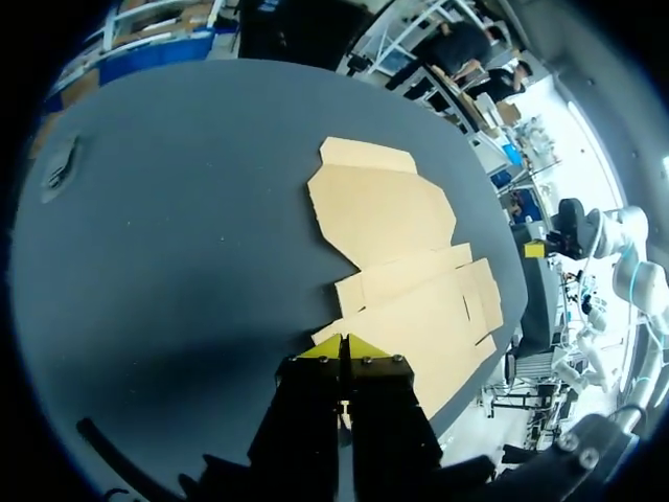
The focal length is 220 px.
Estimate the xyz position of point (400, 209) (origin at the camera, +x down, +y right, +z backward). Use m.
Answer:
(-0.070, 0.080, -0.300)

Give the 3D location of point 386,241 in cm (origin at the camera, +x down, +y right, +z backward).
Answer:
(-2.2, 5.2, -26.7)

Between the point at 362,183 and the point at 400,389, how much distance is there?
10.04 inches

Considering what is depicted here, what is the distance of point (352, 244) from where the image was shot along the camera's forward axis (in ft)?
0.784

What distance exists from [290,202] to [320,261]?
2.74 inches

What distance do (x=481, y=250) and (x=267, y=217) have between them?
1.398 feet

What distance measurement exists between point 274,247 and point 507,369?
6.253 feet

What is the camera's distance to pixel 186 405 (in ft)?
0.375

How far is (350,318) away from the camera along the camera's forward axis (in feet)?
0.699

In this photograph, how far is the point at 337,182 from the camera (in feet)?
0.838

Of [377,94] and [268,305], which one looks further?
[377,94]

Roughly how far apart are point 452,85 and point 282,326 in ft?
5.992

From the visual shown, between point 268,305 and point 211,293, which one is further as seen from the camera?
point 268,305

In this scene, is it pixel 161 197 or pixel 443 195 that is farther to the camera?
pixel 443 195

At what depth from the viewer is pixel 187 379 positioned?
0.406ft

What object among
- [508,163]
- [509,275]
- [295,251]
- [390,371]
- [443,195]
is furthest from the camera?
[508,163]

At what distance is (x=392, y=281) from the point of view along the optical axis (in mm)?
254

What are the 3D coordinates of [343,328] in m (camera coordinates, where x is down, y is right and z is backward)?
(0.068, -0.001, -0.205)

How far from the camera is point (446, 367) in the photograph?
26.6cm

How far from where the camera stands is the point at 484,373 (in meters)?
0.315

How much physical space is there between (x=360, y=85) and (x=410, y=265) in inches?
16.24

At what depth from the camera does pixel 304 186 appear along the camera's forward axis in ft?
0.761

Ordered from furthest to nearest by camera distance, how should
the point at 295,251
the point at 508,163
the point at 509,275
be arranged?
the point at 508,163
the point at 509,275
the point at 295,251
